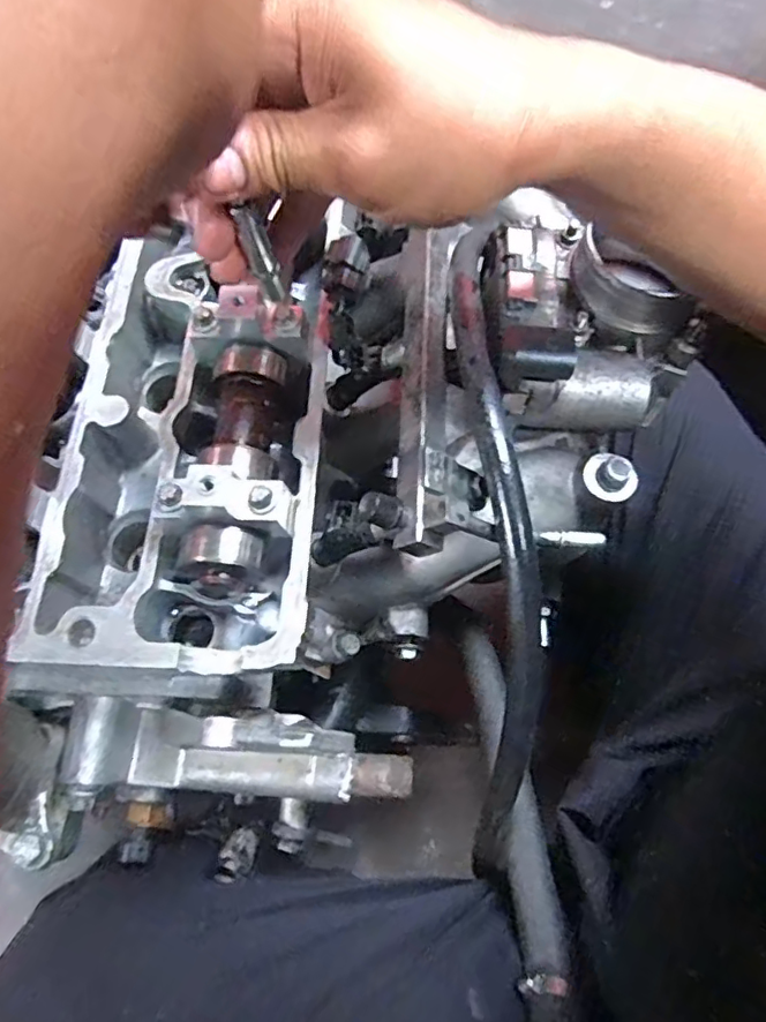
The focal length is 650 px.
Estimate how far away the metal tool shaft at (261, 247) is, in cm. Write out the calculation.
Edges: (240, 205), (278, 302)
Physical size: about 4.3 cm
Size in the image = sqrt((278 - 240)^2 + (302 - 205)^2) = 104 px
Distance from the camera = focal length * physical size / size in the image = 650 * 4.3 / 104 = 26.9 cm
